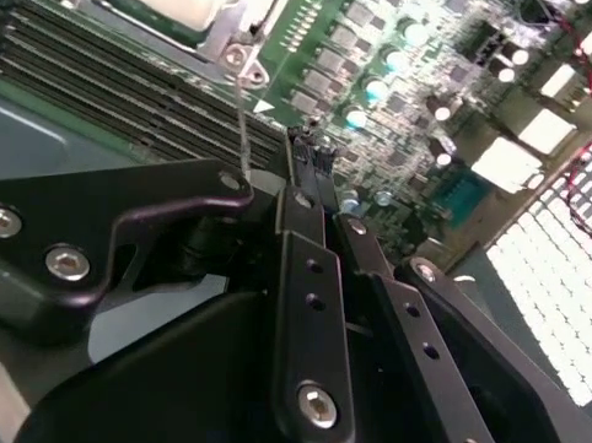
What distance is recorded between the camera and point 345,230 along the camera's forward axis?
126mm

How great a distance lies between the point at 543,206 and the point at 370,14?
0.331 feet

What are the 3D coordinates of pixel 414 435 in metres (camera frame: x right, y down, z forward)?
(0.018, 0.032, 0.076)

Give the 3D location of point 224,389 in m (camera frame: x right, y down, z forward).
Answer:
(-0.010, 0.024, 0.071)

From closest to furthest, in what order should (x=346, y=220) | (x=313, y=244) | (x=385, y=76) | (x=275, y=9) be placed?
(x=313, y=244), (x=346, y=220), (x=275, y=9), (x=385, y=76)

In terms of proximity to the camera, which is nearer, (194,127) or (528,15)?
(528,15)

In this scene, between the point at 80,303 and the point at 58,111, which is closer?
the point at 80,303

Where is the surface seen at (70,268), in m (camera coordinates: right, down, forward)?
(-0.033, 0.007, 0.070)

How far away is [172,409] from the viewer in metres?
0.064

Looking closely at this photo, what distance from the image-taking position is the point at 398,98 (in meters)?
0.211

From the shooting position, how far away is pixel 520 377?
99mm

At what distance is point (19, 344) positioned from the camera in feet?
0.220

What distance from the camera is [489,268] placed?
0.678ft

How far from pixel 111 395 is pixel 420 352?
5.2 centimetres

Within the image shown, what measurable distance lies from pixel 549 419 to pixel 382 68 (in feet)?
0.493

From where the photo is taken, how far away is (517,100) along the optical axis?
0.667 feet

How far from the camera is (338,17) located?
0.191 m

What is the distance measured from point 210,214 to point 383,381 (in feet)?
0.158

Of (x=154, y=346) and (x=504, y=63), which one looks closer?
(x=154, y=346)

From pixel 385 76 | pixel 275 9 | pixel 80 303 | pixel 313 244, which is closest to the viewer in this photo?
pixel 80 303

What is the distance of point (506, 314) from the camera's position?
18.9cm

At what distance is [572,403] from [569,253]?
9.1cm
